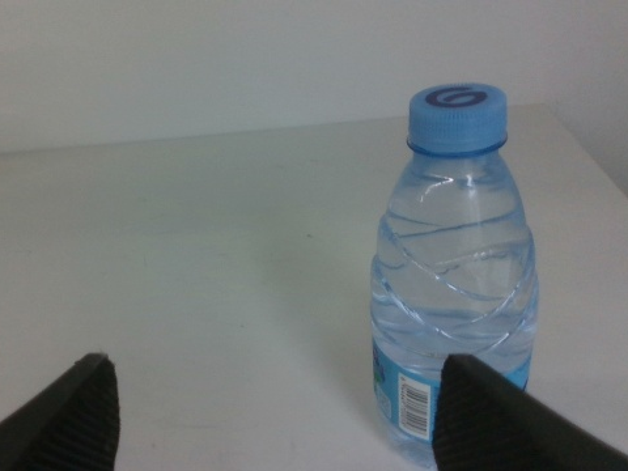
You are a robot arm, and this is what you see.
The bottle at x=454, y=279 — how far ahead of the fingertips along the approach axis? Give it in centimetres. Round it. 9 cm
How far must you still advance to be level with the blue cap? Give it in centimetres. Round it. 9 cm
side-to-side offset of the bottle at x=454, y=279 from fingertips
Give it in centimetres. Round it. right 6 cm
need to line the fingers up with the blue cap, which way, left or right? right
